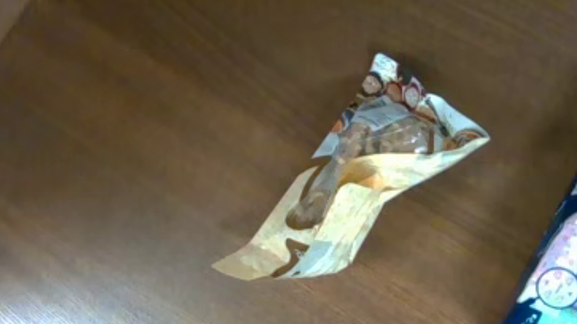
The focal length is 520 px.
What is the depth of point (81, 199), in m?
0.465
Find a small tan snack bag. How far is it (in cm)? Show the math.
Position in the image: (401, 135)
Edges: (292, 277), (433, 95)
Size in pixels = sqrt((433 - 292)**2 + (277 - 95)**2) = 230 px
Actual size ~ 16.8 cm
Distance from the camera = focal length * actual size / size in pixels = 520 * 16.8 / 230 = 38.0 cm
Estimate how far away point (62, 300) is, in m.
0.454
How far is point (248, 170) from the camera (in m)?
0.445
